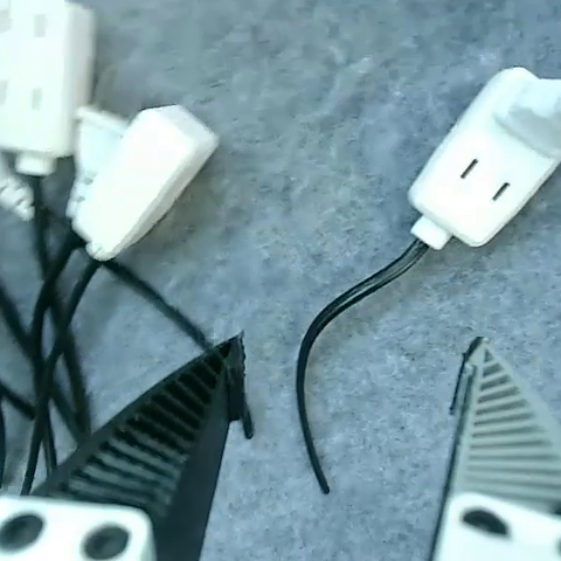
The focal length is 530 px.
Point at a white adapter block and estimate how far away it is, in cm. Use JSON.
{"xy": [167, 145], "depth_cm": 17.2}
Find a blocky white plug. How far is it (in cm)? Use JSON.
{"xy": [37, 41], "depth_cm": 17.7}
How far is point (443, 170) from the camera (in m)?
0.17
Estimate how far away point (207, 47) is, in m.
0.20
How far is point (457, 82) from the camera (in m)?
0.19
